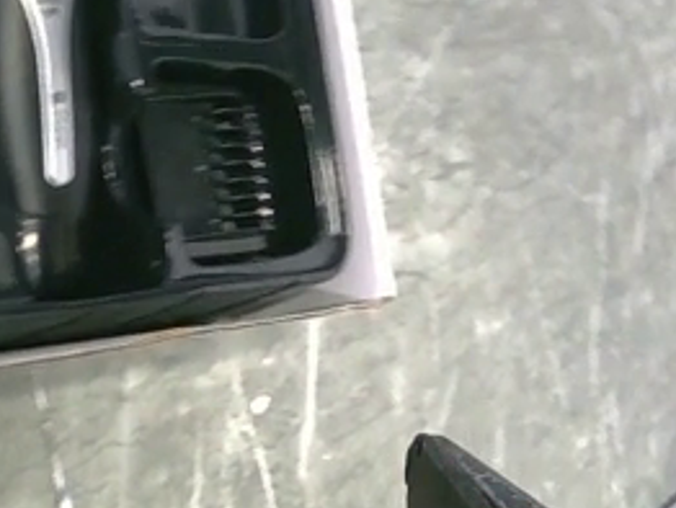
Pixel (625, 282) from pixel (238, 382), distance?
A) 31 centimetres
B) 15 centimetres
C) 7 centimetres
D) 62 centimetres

A) 31 centimetres

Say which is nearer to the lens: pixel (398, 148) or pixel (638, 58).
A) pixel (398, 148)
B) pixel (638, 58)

A) pixel (398, 148)

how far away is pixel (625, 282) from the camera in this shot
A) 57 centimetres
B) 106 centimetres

A) 57 centimetres

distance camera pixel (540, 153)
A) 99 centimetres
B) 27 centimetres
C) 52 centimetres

C) 52 centimetres

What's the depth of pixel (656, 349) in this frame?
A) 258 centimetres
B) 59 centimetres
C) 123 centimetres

B) 59 centimetres

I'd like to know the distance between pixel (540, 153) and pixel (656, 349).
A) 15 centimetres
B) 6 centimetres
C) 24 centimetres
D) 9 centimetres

A) 15 centimetres

